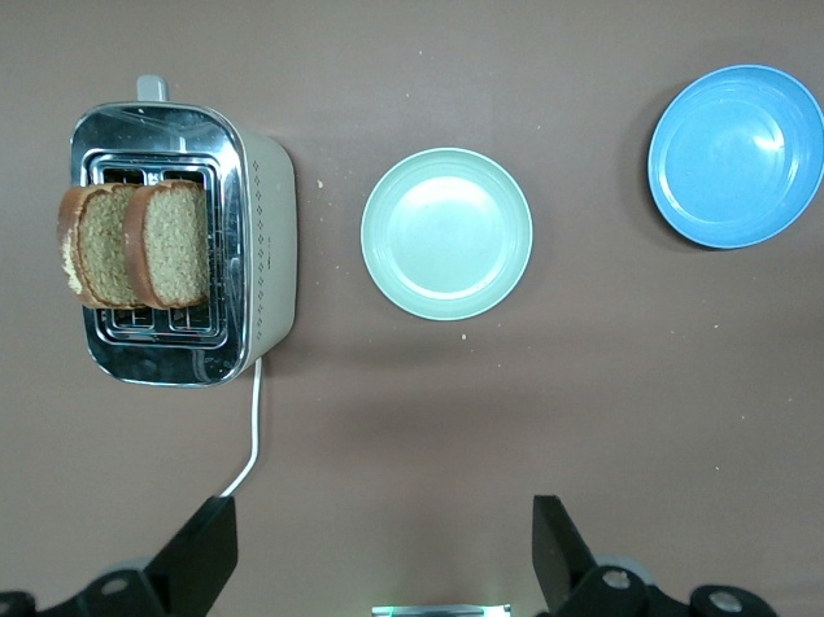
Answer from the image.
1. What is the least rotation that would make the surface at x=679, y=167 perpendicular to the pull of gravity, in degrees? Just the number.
6
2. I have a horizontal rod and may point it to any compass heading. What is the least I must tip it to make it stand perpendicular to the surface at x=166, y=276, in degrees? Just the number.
12
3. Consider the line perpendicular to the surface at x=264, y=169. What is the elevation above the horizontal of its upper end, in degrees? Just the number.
0
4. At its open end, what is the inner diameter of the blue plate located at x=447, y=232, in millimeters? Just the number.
185
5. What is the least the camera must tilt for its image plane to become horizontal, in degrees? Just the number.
10
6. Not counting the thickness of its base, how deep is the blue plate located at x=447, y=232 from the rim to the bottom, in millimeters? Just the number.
16
